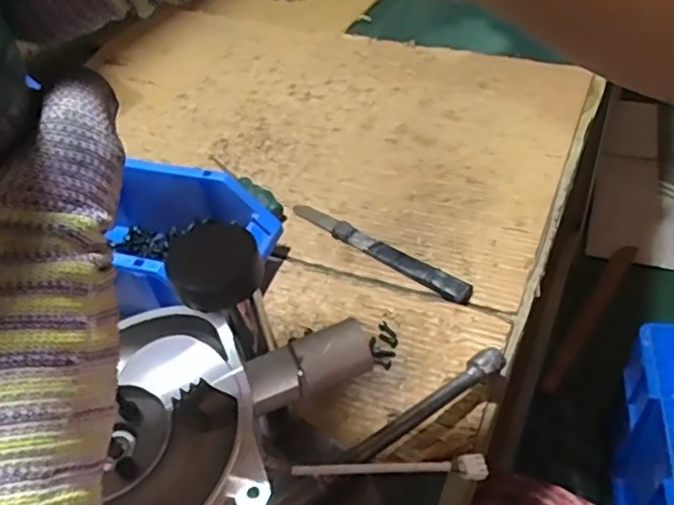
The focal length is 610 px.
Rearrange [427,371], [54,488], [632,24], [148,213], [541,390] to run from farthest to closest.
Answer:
[541,390], [148,213], [427,371], [632,24], [54,488]

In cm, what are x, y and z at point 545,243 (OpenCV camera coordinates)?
(18.1, -0.8, 51.9)

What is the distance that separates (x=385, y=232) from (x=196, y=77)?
15.72 inches

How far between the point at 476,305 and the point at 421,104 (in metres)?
0.312

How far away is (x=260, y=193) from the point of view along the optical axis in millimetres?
576

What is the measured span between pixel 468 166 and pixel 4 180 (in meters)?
0.512

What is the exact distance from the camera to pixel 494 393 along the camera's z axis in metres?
0.421

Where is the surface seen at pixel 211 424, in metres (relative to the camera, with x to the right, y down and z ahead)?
(-0.050, 0.069, 0.249)

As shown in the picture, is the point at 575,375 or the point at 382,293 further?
the point at 575,375

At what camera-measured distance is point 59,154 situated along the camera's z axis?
0.502 feet

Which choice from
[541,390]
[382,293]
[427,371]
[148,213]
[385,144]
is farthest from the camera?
[541,390]

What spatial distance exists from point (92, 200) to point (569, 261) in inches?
54.17

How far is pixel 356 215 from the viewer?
56.8 centimetres

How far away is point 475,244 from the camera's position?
0.524 meters

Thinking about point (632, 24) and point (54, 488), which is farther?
point (632, 24)

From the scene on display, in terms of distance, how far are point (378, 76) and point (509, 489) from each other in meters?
0.503

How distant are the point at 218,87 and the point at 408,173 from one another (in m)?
0.304

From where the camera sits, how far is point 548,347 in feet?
4.204

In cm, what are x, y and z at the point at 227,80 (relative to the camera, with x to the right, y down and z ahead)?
(-13.8, -21.9, 79.0)

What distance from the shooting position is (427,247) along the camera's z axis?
0.528m

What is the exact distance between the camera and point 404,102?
70.7 centimetres

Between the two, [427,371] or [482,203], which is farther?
[482,203]

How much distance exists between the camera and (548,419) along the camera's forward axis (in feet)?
3.854
